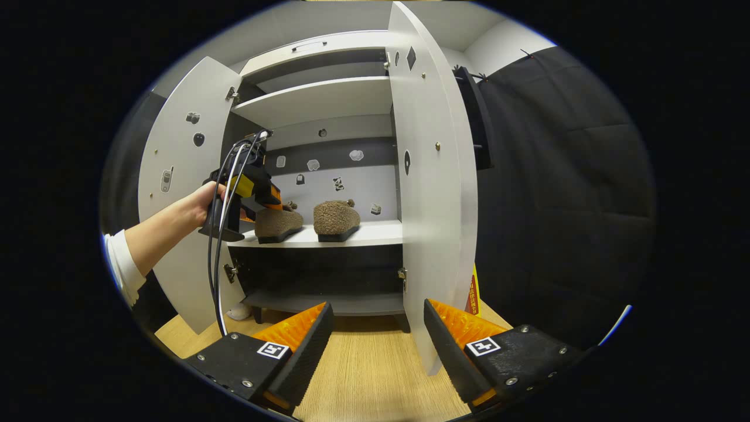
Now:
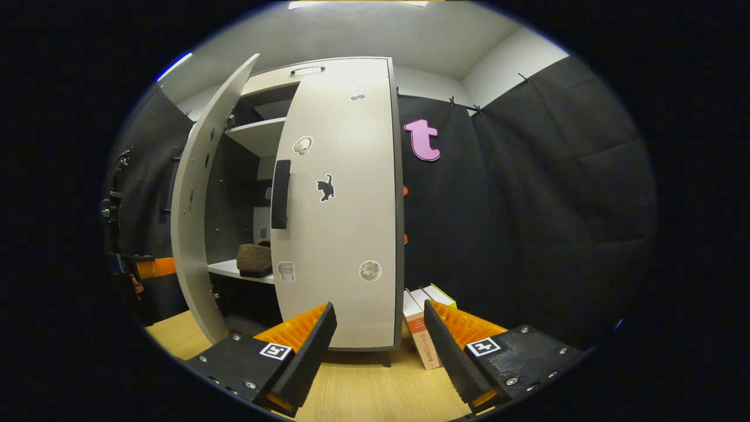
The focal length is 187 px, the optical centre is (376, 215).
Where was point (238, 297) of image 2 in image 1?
[257, 276]
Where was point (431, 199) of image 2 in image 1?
hidden
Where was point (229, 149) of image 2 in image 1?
[237, 125]
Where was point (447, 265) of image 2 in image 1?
hidden
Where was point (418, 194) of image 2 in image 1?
hidden
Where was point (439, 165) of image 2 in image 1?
hidden
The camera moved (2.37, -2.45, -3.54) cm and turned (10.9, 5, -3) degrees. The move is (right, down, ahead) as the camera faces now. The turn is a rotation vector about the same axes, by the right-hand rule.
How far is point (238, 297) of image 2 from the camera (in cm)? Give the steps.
Match in image 1: (257, 276)
Lens distortion: too large to triangulate
Depth ≈ 45.2 cm
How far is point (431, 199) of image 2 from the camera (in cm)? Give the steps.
Match in image 1: hidden, so can't triangulate
Depth ≈ 98.4 cm
